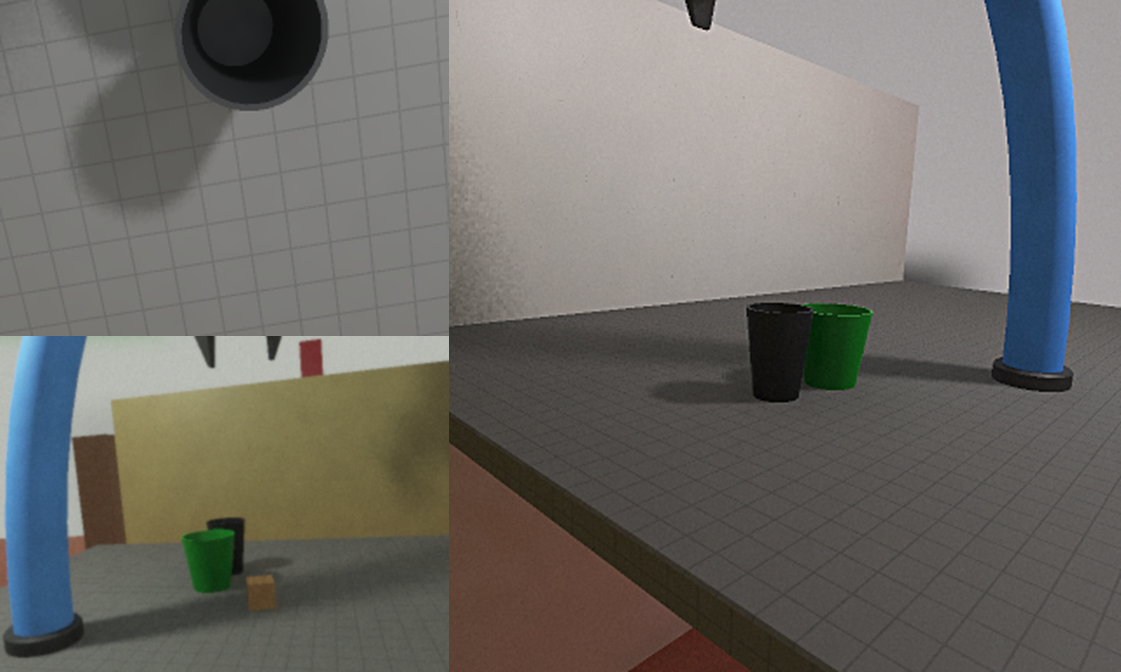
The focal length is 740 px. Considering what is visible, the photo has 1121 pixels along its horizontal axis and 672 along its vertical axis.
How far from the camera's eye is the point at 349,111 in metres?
0.436

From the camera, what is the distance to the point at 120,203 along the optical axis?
43.7 cm

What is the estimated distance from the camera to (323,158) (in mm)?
440

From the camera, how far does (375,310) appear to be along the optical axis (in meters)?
0.463

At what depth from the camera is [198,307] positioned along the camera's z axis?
1.491 feet

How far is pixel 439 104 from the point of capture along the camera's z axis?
17.26 inches

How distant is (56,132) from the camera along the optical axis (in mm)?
426

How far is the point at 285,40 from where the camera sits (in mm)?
391
